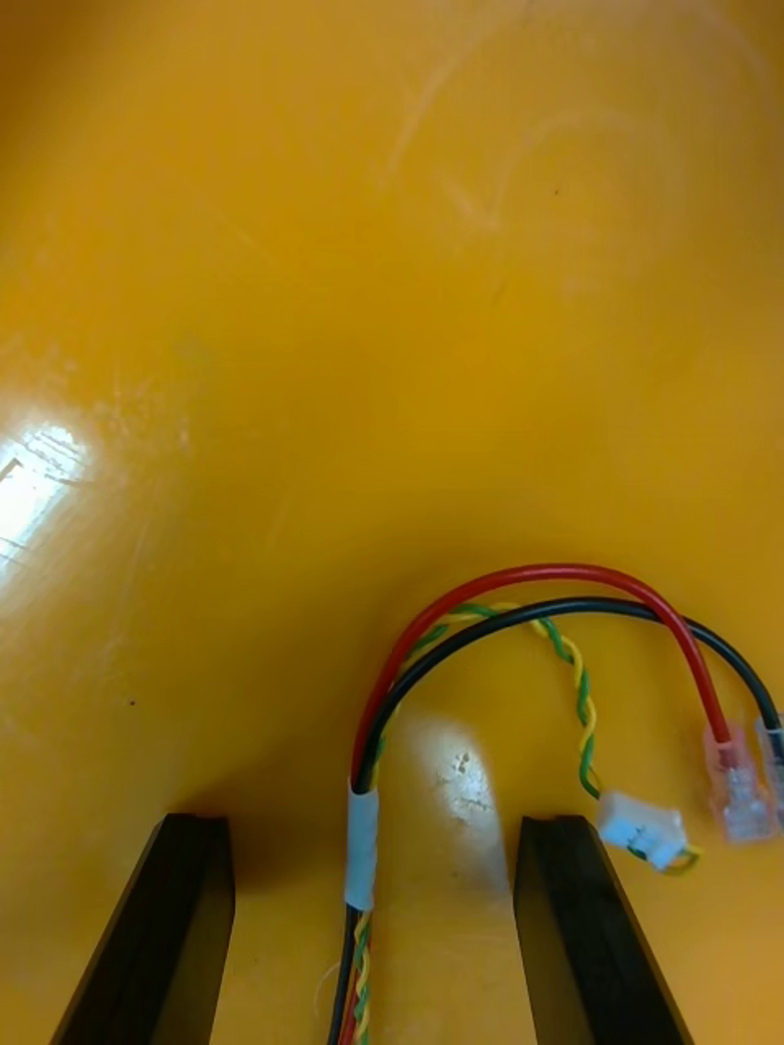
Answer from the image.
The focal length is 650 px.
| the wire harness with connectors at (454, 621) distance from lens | 8.6 centimeters |
